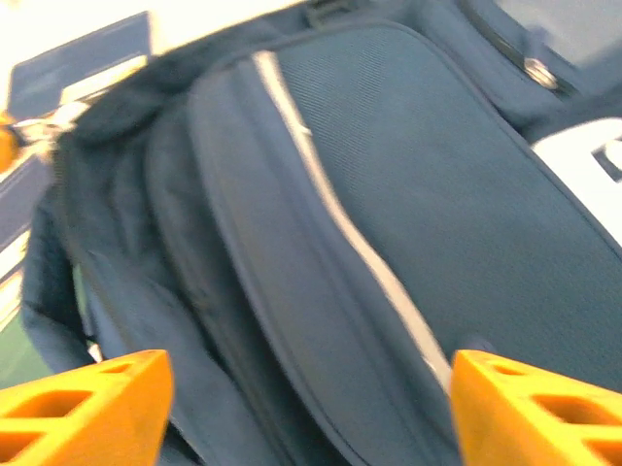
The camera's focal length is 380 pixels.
Give me the depth of pixel (537,101). Report lengths in meters.
=> 0.231
Give me the depth of pixel (569,187). Report lengths in meters.
=> 0.200
Give me the depth of pixel (568,346). Report lengths in meters.
=> 0.168
